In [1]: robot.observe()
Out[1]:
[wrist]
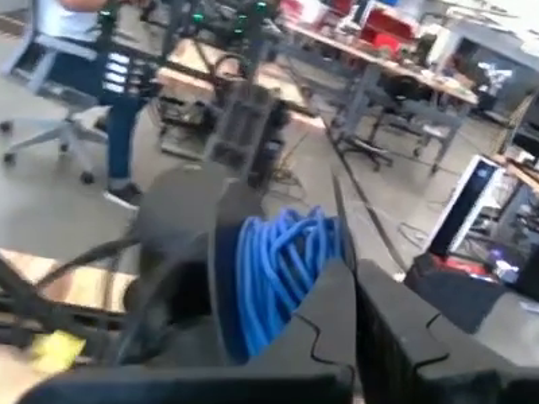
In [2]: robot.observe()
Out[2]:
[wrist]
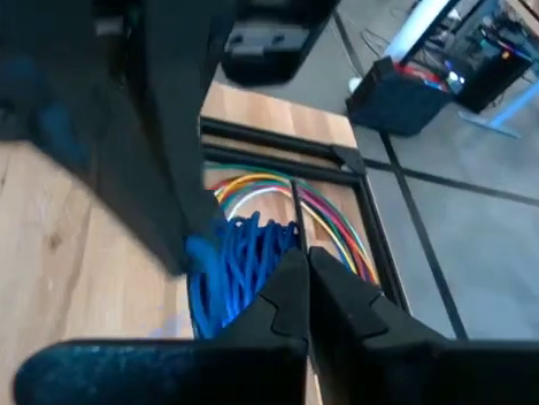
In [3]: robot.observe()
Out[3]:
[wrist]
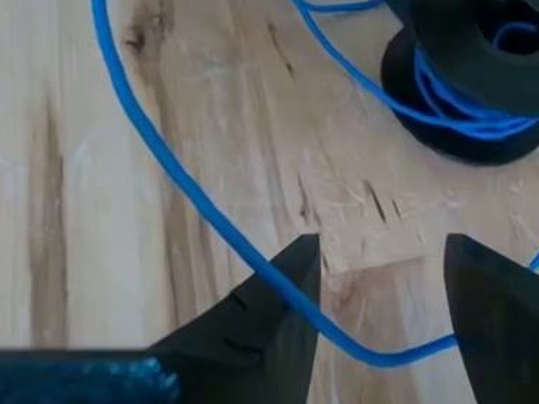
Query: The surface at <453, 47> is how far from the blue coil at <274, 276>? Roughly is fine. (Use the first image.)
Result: 5.5 meters.
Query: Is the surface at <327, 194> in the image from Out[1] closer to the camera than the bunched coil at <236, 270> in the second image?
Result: No.
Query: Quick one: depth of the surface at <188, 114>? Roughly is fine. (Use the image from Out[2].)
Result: 0.1 meters.
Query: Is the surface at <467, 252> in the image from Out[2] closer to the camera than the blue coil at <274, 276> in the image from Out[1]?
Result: No.
